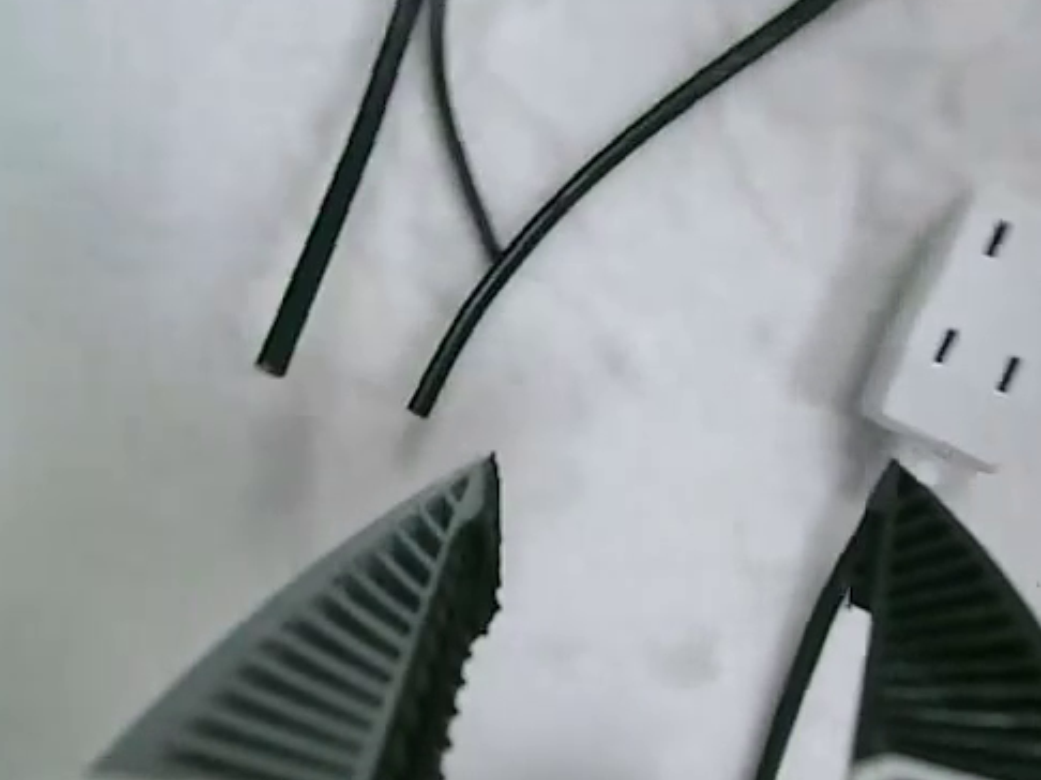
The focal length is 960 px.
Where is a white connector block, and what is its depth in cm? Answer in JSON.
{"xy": [977, 354], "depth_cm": 18.2}
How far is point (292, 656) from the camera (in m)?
0.090
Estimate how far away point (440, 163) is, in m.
0.218
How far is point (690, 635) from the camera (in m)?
0.202
